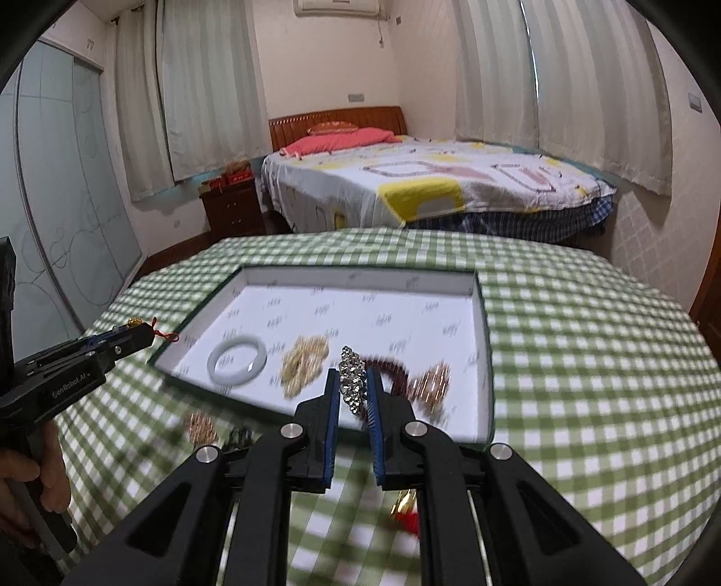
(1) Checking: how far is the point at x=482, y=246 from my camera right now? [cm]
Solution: 46.2
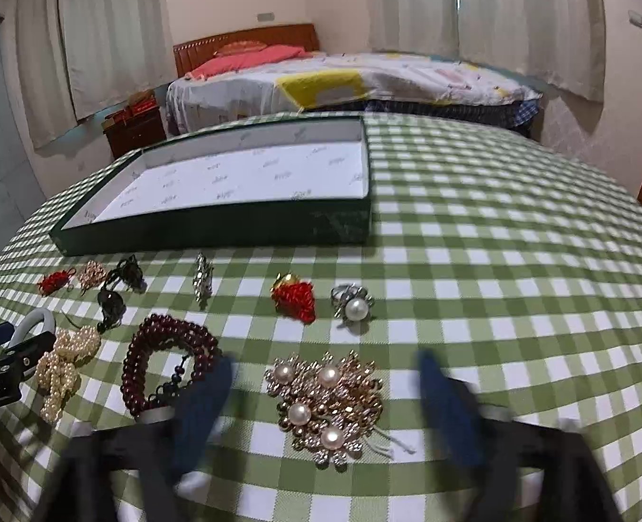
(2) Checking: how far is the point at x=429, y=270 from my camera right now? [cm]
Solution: 16.7
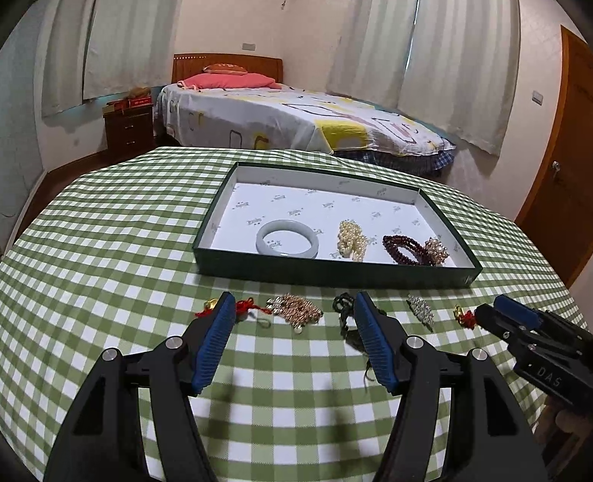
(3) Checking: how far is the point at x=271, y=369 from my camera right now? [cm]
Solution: 15.3
